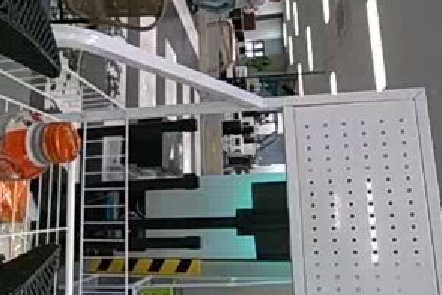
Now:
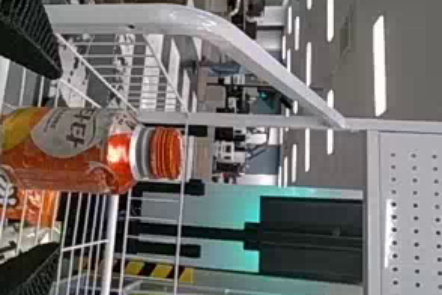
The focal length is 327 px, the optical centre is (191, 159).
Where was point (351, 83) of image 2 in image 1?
[351, 63]
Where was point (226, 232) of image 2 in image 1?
[221, 221]
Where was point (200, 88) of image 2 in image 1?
hidden
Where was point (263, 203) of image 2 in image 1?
[255, 190]
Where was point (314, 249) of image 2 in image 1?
hidden
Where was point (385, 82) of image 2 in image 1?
[383, 57]
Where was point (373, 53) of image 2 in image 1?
[369, 30]
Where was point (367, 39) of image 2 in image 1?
[362, 16]
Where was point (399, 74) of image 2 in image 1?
[396, 48]
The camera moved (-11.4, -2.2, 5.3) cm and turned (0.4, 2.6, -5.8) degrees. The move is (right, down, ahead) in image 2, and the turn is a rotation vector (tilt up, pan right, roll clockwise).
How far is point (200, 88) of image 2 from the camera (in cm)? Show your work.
Same point in image 1: hidden, so can't triangulate
Depth: about 660.5 cm
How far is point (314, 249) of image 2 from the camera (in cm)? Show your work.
Same point in image 1: hidden, so can't triangulate
Depth: about 130.6 cm
